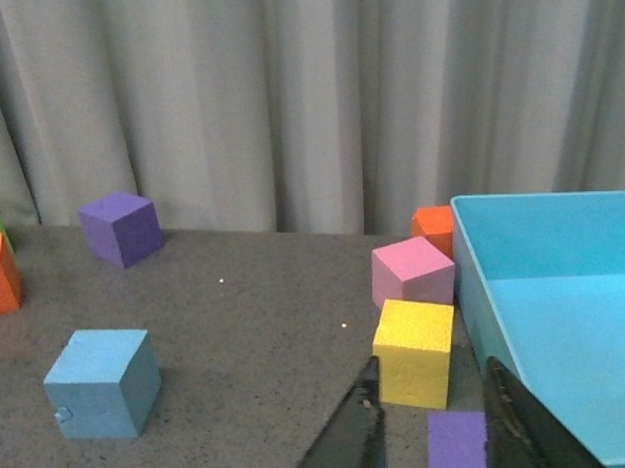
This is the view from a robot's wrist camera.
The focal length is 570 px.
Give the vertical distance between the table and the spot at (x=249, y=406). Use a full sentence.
Relative to the table, the height of the spot at (x=249, y=406) is 0.0 cm.
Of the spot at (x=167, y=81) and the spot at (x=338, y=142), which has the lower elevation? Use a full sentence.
The one that's lower is the spot at (x=338, y=142).
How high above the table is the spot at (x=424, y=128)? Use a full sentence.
The spot at (x=424, y=128) is 12.4 cm above the table.
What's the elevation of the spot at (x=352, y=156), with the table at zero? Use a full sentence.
The spot at (x=352, y=156) is 9.6 cm above the table.
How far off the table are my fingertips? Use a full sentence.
To bring its tips level with the table, the hand must descend 27.7 cm.
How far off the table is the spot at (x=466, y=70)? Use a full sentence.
The spot at (x=466, y=70) is 18.8 cm above the table.
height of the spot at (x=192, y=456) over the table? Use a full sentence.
Relative to the table, the height of the spot at (x=192, y=456) is 0.0 cm.
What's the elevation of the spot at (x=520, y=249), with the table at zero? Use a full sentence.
Measured up from the table, the spot at (x=520, y=249) is at 3.6 cm.
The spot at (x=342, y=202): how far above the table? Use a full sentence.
The spot at (x=342, y=202) is 3.8 cm above the table.
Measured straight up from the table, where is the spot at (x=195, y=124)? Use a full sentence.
Measured up from the table, the spot at (x=195, y=124) is at 13.7 cm.
